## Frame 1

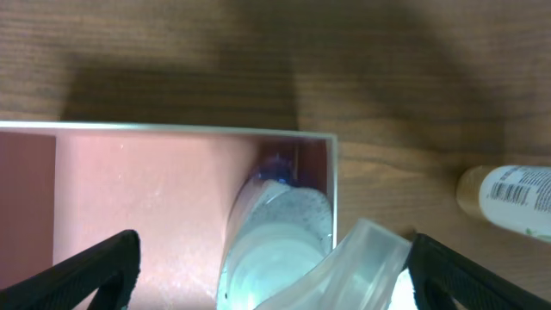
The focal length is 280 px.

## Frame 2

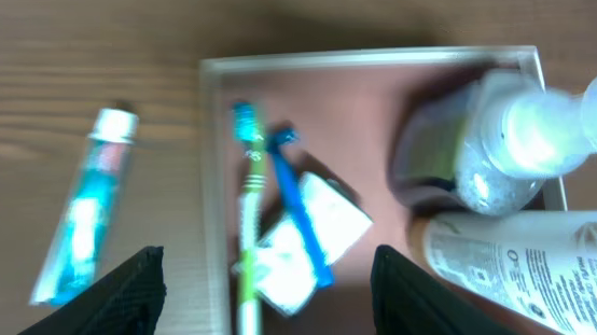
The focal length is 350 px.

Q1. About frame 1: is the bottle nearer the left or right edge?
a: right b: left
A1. a

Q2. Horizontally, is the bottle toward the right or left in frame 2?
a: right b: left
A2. a

